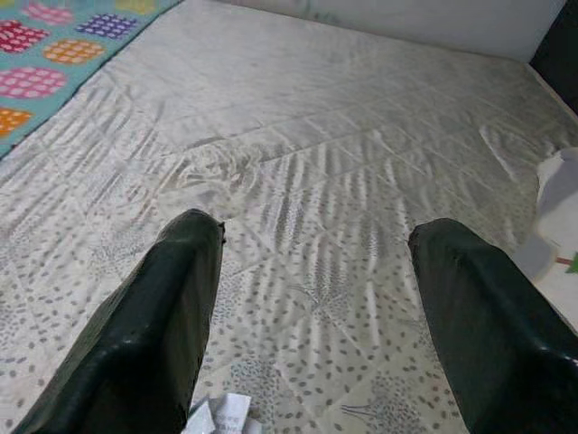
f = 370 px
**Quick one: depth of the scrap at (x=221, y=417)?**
13.9 inches

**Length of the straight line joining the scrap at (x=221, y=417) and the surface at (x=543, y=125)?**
41.2 inches

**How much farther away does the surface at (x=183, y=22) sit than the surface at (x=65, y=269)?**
23.7 inches

